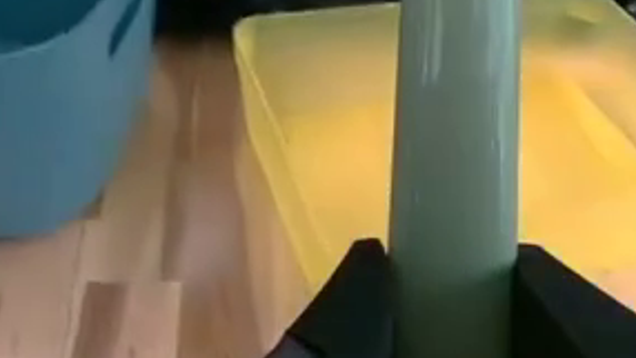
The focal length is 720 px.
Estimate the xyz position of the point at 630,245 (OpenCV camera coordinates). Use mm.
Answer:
(168, 36, 373)

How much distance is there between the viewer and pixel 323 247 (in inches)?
12.83

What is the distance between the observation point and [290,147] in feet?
1.43

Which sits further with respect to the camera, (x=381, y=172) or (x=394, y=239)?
(x=381, y=172)

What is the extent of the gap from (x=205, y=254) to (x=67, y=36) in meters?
0.13

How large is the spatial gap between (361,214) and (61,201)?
152mm

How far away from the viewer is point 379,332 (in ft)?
0.25

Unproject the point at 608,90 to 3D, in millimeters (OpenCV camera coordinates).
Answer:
(200, -61, 475)

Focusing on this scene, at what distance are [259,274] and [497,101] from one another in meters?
0.29

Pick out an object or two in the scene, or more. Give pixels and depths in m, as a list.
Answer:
- green-handled utensil (456,14): 0.082 m

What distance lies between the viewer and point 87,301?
1.150 ft

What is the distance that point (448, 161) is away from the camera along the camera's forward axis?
0.288 ft

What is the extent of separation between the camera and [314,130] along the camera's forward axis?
44.9cm

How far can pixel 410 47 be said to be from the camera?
0.282 feet

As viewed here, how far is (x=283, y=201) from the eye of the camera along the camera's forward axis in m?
0.37

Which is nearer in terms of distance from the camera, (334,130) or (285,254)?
(285,254)

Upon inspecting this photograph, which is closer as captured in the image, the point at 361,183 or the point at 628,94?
the point at 361,183

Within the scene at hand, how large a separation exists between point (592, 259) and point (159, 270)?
22.2cm
